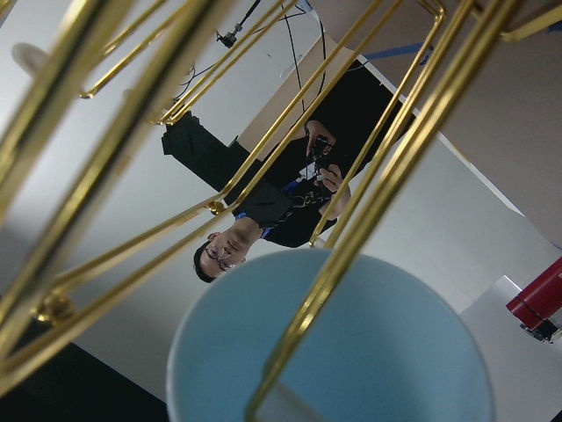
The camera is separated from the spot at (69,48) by 3.2in.
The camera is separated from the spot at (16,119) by 3.3in.
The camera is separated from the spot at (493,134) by 15.4in.
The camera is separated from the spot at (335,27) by 19.3in.
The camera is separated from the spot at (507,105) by 12.0in.
